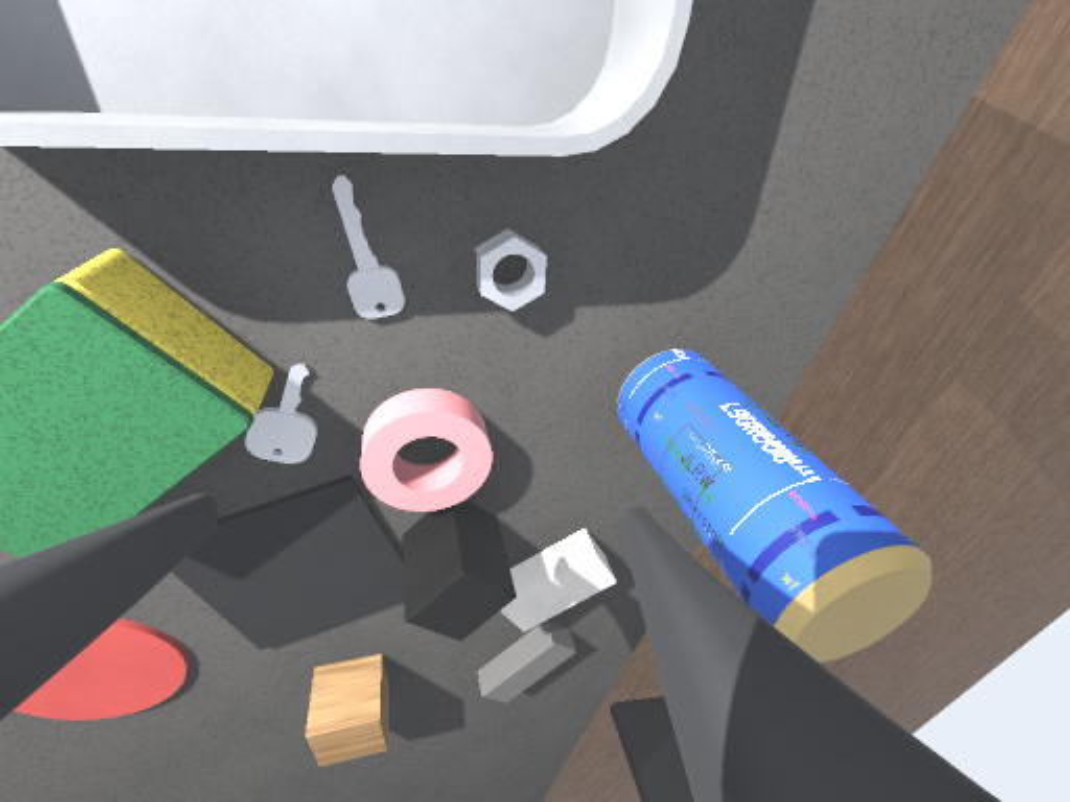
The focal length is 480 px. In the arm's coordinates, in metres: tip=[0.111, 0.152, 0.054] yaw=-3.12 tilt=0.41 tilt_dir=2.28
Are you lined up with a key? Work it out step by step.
Key: pixel (368, 272)
Where the gripper would land: (408, 323)
Offset right in the image ≈ -0.012 m
Offset up in the image ≈ 0.023 m
Image right, in the arm's axes = (cos(yaw), sin(yaw)) = (cos(-3.12), sin(-3.12)) = (-1.000, -0.022)
Image up, in the arm's axes = (-sin(yaw), cos(yaw)) = (0.022, -1.000)
Move = offset right × image right + offset up × image up = -0.012 × (-1.000, -0.022) + 0.023 × (0.022, -1.000) = (0.013, -0.023) m
Target = tip + move = (0.111, 0.152) + (0.013, -0.023) = (0.124, 0.129) m
Length of the move = √(0.013² + (-0.023)²) = 0.026 m
Lined up (within 0.02 m)? 0.026 ≥ 0.02, so no
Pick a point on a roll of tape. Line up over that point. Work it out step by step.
Roll of tape: pixel (431, 479)
Where the gripper would land: (408, 323)
Offset right in the image ≈ 0.001 m
Offset up in the image ≈ -0.078 m
Image right, in the arm's axes = (cos(yaw), sin(yaw)) = (cos(-3.12), sin(-3.12)) = (-1.000, -0.022)
Image up, in the arm's axes = (-sin(yaw), cos(yaw)) = (0.022, -1.000)
Move = offset right × image right + offset up × image up = 0.001 × (-1.000, -0.022) + (-0.078) × (0.022, -1.000) = (-0.003, 0.078) m
Target = tip + move = (0.111, 0.152) + (-0.003, 0.078) = (0.108, 0.230) m
Length of the move = √((-0.003)² + 0.078²) = 0.078 m
Lined up before moving (within 0.02 m)? 0.078 ≥ 0.02, so no
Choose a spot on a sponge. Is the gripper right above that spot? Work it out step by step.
Sponge: pixel (111, 402)
Where the gripper would land: (408, 323)
Offset right in the image ≈ -0.091 m
Offset up in the image ≈ -0.001 m
Image right, in the arm's axes = (cos(yaw), sin(yaw)) = (cos(-3.12), sin(-3.12)) = (-1.000, -0.022)
Image up, in the arm's axes = (-sin(yaw), cos(yaw)) = (0.022, -1.000)
Move = offset right × image right + offset up × image up = -0.091 × (-1.000, -0.022) + (-0.001) × (0.022, -1.000) = (0.091, 0.003) m
Target = tip + move = (0.111, 0.152) + (0.091, 0.003) = (0.202, 0.155) m
Length of the move = √(0.091² + 0.003²) = 0.091 m
Lined up (within 0.02 m)? 0.091 ≥ 0.02, so no
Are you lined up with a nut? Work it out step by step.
Nut: pixel (523, 285)
Where the gripper would land: (408, 323)
Offset right in the image ≈ 0.048 m
Offset up in the image ≈ 0.016 m
Image right, in the arm's axes = (cos(yaw), sin(yaw)) = (cos(-3.12), sin(-3.12)) = (-1.000, -0.022)
Image up, in the arm's axes = (-sin(yaw), cos(yaw)) = (0.022, -1.000)
Move = offset right × image right + offset up × image up = 0.048 × (-1.000, -0.022) + 0.016 × (0.022, -1.000) = (-0.048, -0.017) m
Target = tip + move = (0.111, 0.152) + (-0.048, -0.017) = (0.063, 0.135) m
Length of the move = √((-0.048)² + (-0.017)²) = 0.051 m
Lined up (within 0.02 m)? 0.051 ≥ 0.02, so no
